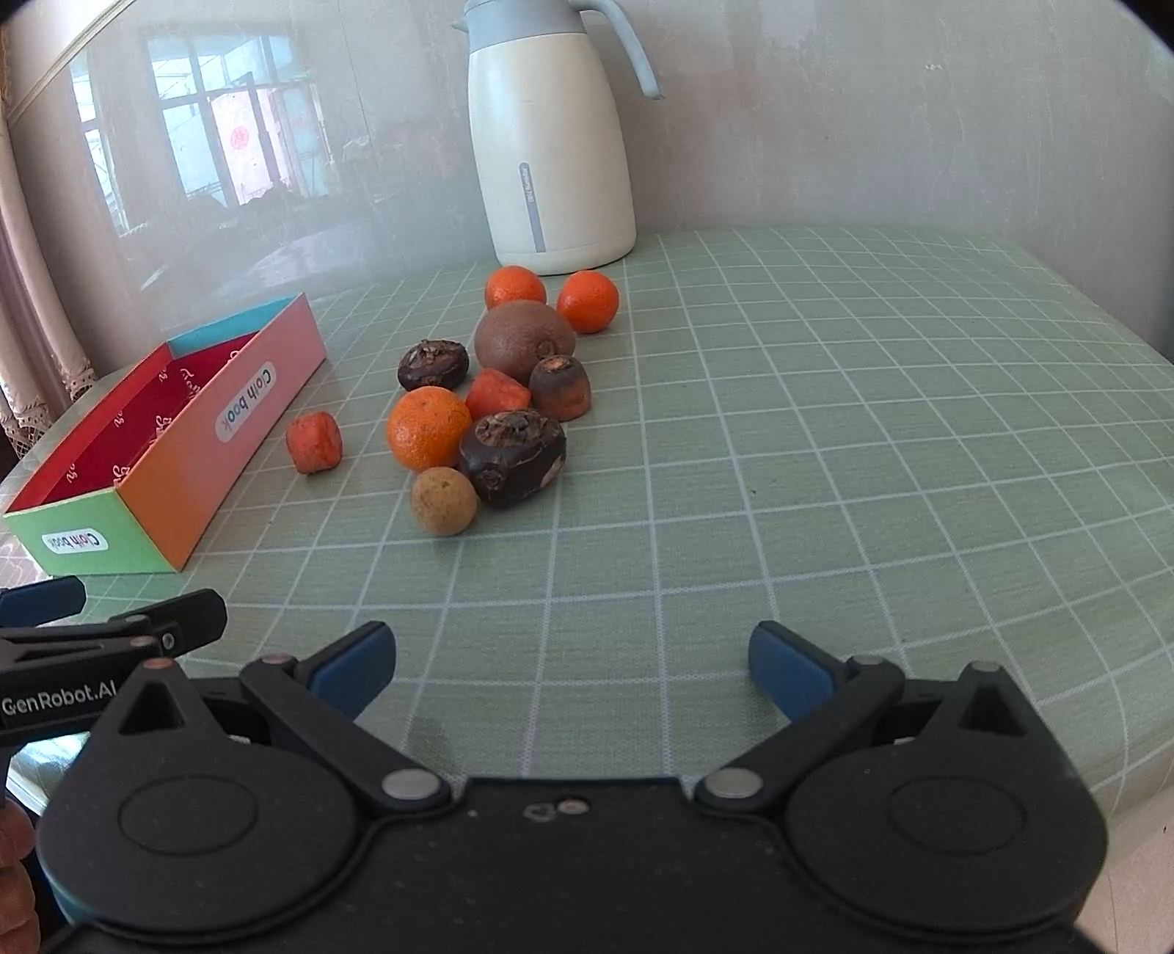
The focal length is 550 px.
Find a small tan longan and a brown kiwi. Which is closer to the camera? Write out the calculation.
Small tan longan: pixel (442, 492), depth ≈ 20.1 cm
Brown kiwi: pixel (515, 336), depth ≈ 27.0 cm
Comparison: 20.1 < 27.0
Closer: small tan longan
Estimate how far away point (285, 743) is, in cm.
6.6
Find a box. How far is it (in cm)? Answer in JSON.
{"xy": [128, 494], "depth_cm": 20.0}
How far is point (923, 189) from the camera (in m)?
0.433
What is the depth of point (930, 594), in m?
0.156
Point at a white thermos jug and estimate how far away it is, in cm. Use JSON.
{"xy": [548, 144], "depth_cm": 35.9}
